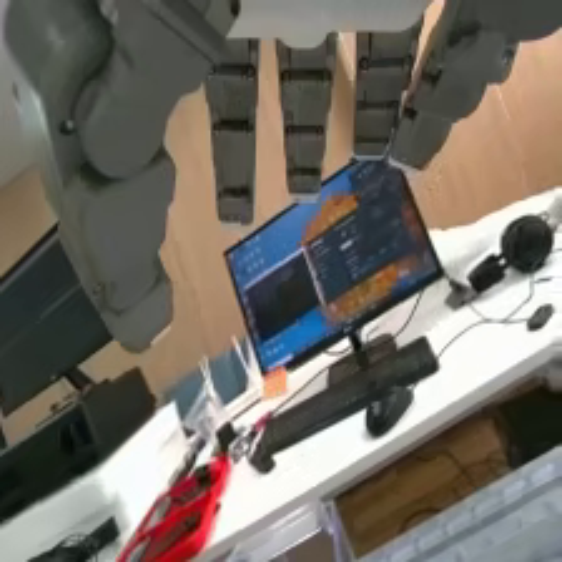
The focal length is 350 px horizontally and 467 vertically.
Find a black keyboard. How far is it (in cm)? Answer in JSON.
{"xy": [407, 365], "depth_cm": 73.3}
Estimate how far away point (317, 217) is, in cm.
97.3
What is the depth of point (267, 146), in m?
2.619
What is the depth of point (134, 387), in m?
1.109
